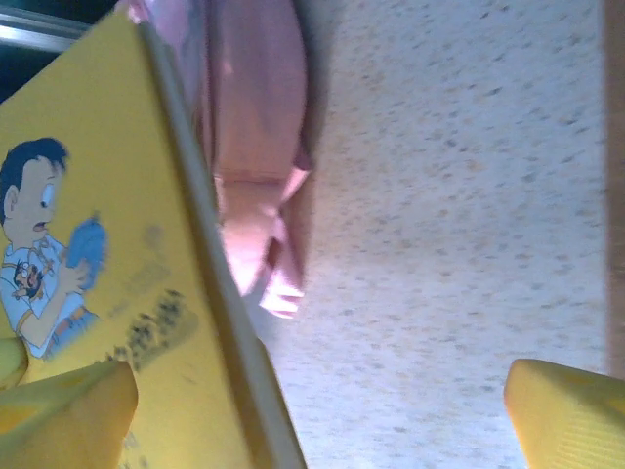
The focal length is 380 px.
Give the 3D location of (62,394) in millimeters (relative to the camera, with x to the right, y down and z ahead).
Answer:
(-49, 30, 73)

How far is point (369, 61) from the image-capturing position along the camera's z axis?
0.699 feet

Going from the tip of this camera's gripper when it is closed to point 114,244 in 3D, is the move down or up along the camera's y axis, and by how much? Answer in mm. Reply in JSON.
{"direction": "up", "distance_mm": 32}

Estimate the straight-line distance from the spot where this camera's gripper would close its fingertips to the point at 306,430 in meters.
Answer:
0.243

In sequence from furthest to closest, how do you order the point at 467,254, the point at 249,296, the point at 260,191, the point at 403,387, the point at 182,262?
the point at 249,296, the point at 260,191, the point at 403,387, the point at 467,254, the point at 182,262

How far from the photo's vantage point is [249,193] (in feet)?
0.823

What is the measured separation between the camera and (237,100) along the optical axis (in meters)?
0.225

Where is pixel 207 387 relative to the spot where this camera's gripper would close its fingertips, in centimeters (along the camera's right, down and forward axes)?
(-3.5, 1.2, 2.6)

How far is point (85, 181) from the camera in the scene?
0.511ft

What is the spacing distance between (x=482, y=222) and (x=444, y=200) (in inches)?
0.86

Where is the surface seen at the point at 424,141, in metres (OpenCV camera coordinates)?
(0.054, -0.048, 0.188)

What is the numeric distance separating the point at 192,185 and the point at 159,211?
0.015 metres

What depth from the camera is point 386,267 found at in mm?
218

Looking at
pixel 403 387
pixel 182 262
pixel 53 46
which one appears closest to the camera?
pixel 182 262

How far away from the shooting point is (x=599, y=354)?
0.443ft

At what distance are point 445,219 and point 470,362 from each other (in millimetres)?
68

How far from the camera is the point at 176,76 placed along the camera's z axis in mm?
154

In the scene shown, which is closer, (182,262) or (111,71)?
(182,262)

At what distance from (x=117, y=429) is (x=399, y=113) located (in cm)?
18.0

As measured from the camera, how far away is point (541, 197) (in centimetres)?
14.6

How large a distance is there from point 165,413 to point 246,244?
0.150 m

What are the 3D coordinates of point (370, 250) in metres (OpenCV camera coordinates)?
(0.034, 0.007, 0.227)

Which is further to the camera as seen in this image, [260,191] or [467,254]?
[260,191]

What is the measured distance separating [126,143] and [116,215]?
28mm

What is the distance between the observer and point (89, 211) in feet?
0.500

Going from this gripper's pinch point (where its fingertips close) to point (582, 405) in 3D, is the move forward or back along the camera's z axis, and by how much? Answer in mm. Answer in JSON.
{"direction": "back", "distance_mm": 25}

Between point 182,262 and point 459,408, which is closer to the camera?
point 182,262
